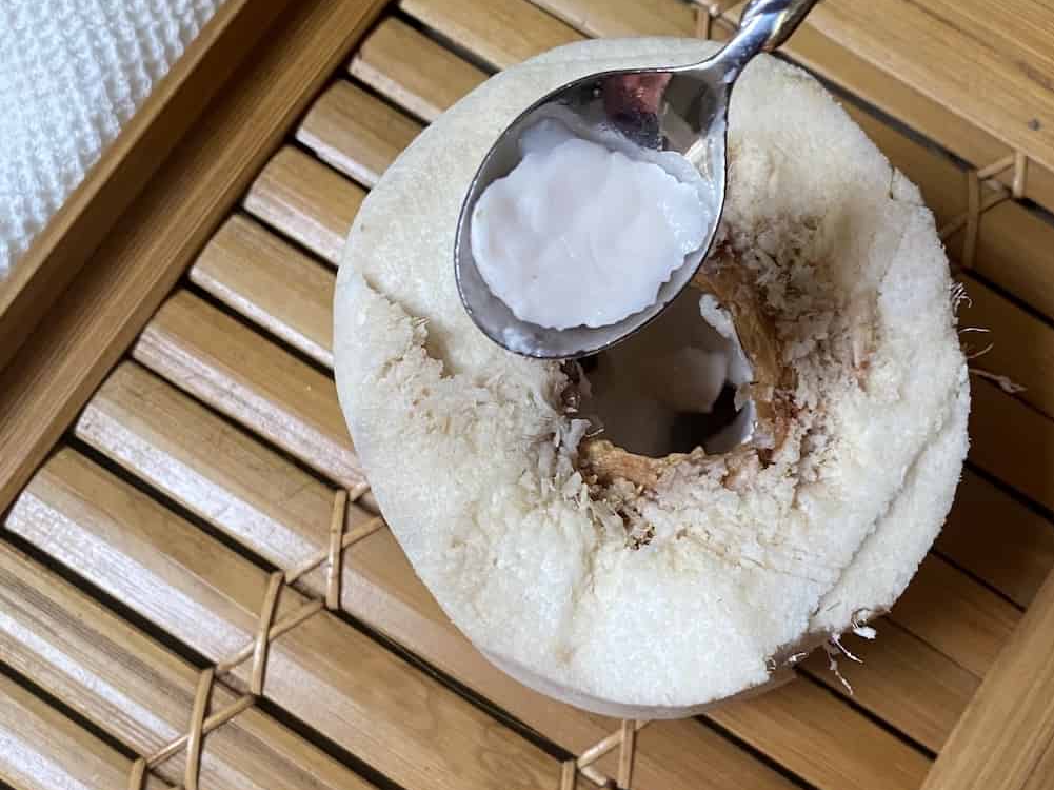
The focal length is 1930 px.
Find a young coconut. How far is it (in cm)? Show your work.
Pixel: (668, 514)
Edge pixels: (379, 499), (950, 322)
Span in the image = √((950 - 379)² + (499 - 322)²) = 598 px
Actual span ≈ 11.0 cm
Distance from the camera = focal length × actual span / span in the image = 1930 × 11.0 / 598 = 35.5 cm
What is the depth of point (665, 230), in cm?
34.5
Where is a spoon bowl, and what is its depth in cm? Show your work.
Pixel: (643, 129)
Edge pixels: (489, 338), (721, 51)
Span in the image = √((721 - 489)² + (338 - 51)²) = 369 px
Actual span ≈ 6.7 cm
Distance from the camera = focal length × actual span / span in the image = 1930 × 6.7 / 369 = 35.0 cm
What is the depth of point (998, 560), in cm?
40.4
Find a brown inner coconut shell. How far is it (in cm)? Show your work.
Pixel: (760, 390)
Edge pixels: (642, 489), (769, 312)
Span in the image = √((769 - 642)² + (489 - 312)²) = 218 px
Actual span ≈ 4.1 cm
Distance from the camera = focal length × actual span / span in the image = 1930 × 4.1 / 218 = 36.3 cm
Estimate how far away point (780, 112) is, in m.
0.369
